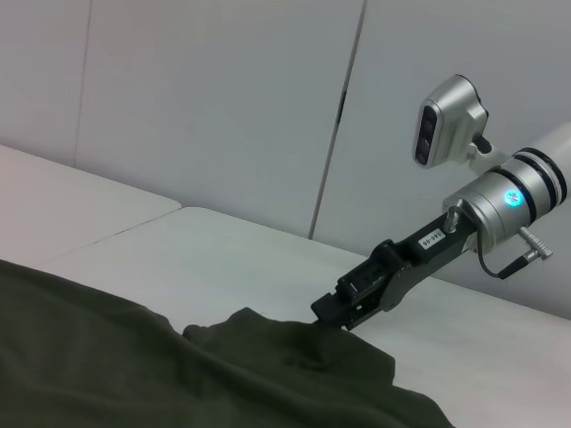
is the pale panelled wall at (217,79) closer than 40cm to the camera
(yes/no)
no
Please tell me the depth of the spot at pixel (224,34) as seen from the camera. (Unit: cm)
Roughly 81.4cm.
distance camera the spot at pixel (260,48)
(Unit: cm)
79.9cm.
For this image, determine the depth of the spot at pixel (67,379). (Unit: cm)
40.2cm, roughly.
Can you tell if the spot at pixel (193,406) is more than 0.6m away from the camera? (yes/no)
no
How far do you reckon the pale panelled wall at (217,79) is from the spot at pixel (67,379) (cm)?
Best guess: 51.9cm.
